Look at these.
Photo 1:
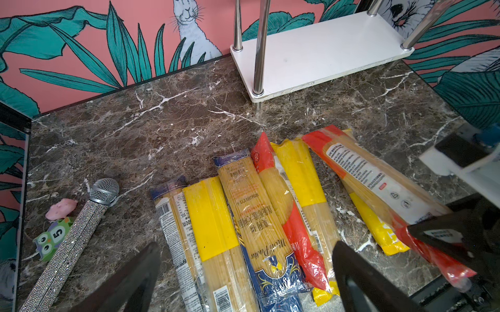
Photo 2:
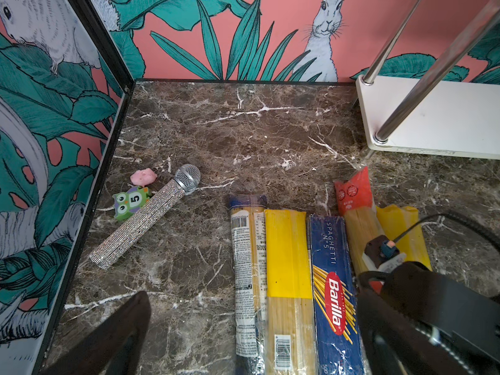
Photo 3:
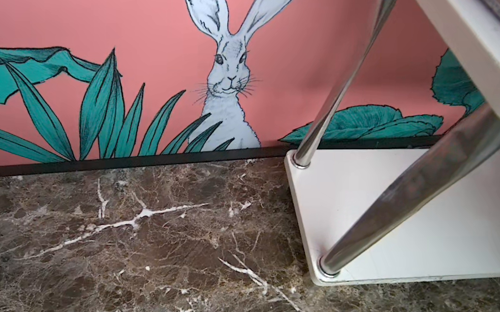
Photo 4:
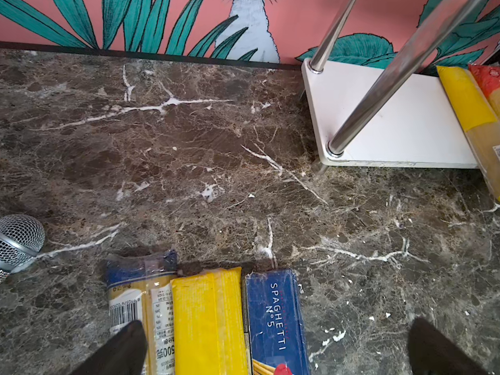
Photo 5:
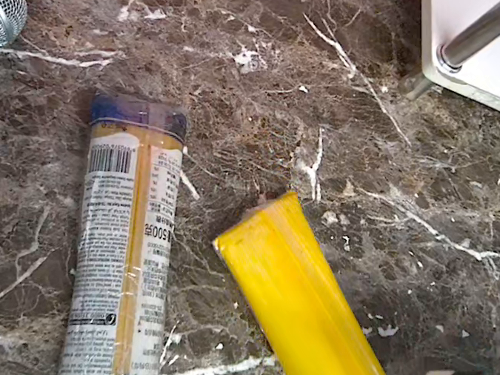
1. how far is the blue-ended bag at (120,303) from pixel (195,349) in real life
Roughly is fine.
about 7 centimeters
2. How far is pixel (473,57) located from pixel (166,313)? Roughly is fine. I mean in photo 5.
about 38 centimeters
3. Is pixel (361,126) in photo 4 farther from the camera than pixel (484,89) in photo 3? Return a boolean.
true
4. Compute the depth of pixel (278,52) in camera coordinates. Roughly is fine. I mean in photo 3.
about 49 centimeters
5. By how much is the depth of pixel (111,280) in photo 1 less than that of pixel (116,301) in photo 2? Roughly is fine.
30 centimeters
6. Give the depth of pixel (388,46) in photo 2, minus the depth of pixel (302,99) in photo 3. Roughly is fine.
-16 centimeters
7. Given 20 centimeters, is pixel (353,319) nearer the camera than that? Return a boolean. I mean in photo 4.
false
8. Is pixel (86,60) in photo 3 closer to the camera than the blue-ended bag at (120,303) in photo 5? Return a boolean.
false
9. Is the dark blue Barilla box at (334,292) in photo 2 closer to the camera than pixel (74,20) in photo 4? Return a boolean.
true
